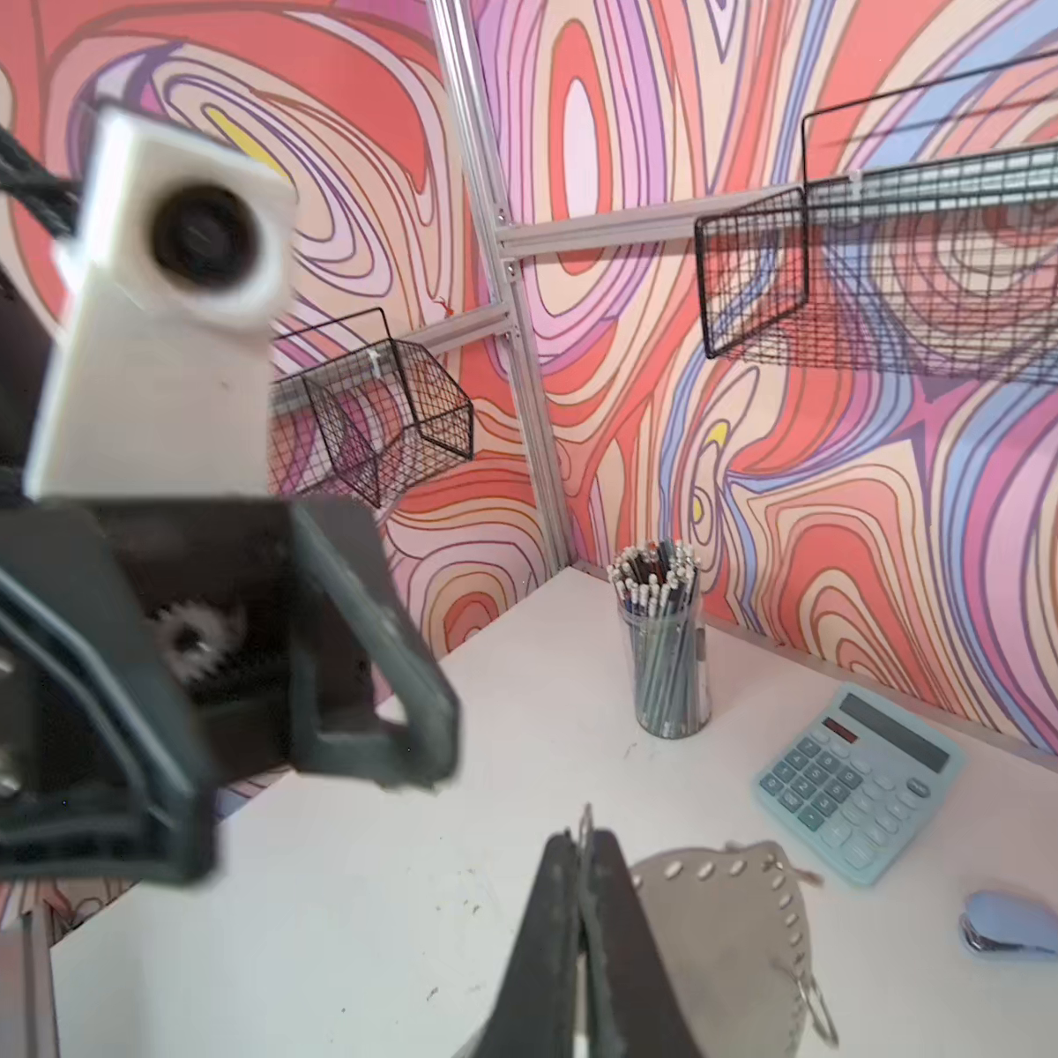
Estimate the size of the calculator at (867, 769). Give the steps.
Real span: about 15.1 cm
Opposite edges: (806, 840), (914, 717)
Span in the image = sqrt((914 - 806)^2 + (840 - 717)^2) = 164 px
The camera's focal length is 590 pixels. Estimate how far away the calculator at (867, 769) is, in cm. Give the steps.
Distance from the camera = focal length * real span / span in the image = 590 * 15.1 / 164 = 54.3 cm
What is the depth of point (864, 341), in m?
0.530
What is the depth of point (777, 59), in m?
0.491
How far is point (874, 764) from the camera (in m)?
0.529
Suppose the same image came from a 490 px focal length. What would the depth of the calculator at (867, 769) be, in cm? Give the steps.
Distance from the camera = focal length * real span / span in the image = 490 * 15.1 / 164 = 45.1 cm
